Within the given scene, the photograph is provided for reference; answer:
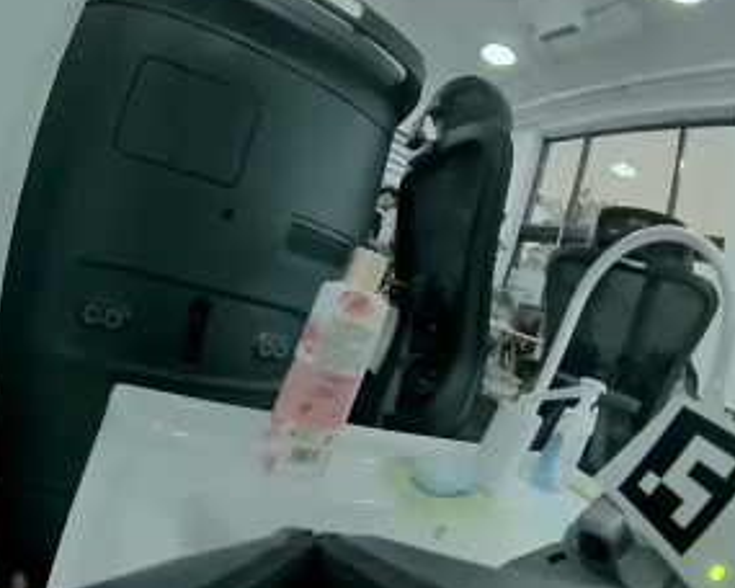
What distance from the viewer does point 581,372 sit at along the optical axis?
111.8 cm

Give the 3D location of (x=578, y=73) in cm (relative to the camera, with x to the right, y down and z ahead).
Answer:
(300.8, -312.2, 494.0)

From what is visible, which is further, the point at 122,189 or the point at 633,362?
the point at 633,362

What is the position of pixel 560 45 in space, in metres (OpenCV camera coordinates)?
(2.616, -3.325, 4.620)

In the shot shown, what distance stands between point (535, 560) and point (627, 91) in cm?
648.5

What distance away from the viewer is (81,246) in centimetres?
37.1

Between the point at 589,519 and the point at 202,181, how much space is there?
1.568 feet

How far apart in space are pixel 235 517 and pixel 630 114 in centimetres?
645.6

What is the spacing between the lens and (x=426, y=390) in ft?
2.548

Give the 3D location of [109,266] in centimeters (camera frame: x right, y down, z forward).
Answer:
(-29.5, -3.7, 39.1)

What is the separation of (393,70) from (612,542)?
59.9cm

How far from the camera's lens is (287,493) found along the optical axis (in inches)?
12.07

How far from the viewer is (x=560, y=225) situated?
5786 mm

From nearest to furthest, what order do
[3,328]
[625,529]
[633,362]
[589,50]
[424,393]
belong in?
[625,529]
[3,328]
[424,393]
[633,362]
[589,50]

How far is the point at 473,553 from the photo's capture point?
0.335 metres

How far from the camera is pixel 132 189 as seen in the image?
15.48 inches

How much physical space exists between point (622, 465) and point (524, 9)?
5.811m

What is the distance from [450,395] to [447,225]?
1.118ft

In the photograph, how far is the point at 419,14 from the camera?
4.756m

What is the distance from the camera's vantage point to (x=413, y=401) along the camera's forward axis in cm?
78.2

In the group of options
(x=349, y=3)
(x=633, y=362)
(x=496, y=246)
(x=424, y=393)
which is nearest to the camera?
(x=349, y=3)

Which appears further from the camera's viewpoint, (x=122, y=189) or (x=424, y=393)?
(x=424, y=393)

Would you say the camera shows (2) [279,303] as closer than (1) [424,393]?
Yes
